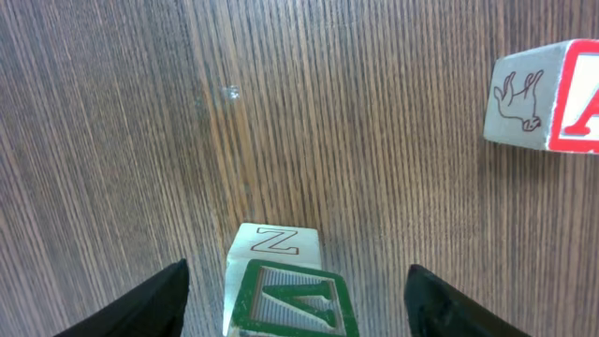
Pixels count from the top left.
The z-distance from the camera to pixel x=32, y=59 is eleven centimetres.
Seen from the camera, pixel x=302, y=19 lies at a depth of eleven centimetres.
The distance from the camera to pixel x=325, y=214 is twelve centimetres.
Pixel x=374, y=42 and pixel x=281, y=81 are four centimetres apart.
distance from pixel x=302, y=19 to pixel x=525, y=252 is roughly thirteen centimetres
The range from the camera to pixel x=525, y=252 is thirteen centimetres.
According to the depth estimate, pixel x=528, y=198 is twelve centimetres from the camera.
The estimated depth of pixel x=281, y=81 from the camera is eleven centimetres.
